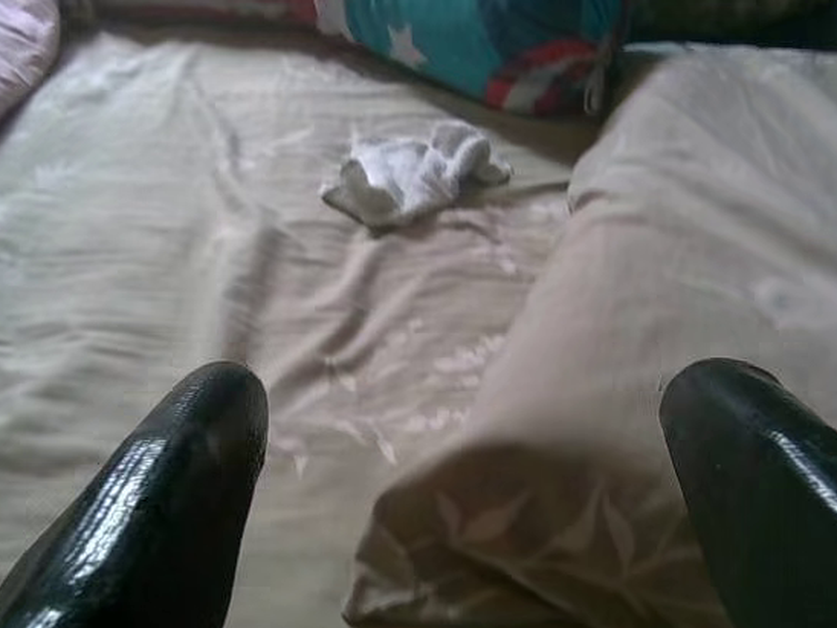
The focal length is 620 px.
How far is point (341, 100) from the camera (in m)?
0.77
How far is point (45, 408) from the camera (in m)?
0.41
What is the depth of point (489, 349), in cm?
48.1
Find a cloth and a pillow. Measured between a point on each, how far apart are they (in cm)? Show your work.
Cloth: at (394, 179), depth: about 62.3 cm
Pillow: at (730, 233), depth: about 39.3 cm
Gap across the image: about 24.9 cm
Depth gap = 62.3 - 39.3 = 23.0 cm
Total distance = sqrt(gap across the image^2 + depth gap^2) = sqrt(24.9^2 + 23.0^2) = 33.9 cm
